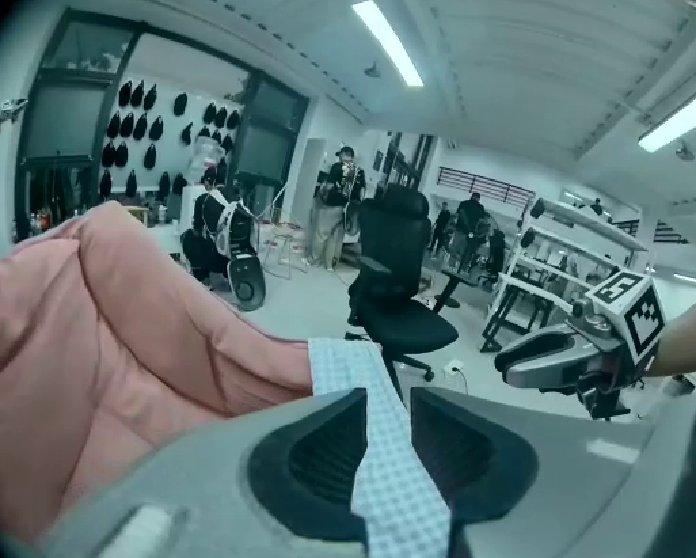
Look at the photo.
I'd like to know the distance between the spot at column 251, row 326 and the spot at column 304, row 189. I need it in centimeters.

293.4

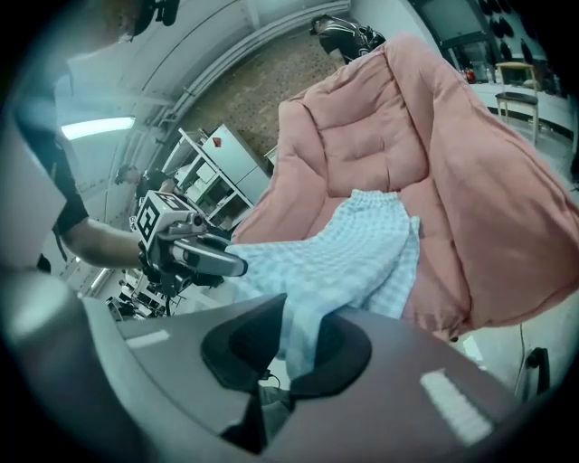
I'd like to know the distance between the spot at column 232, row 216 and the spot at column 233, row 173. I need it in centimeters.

104.1

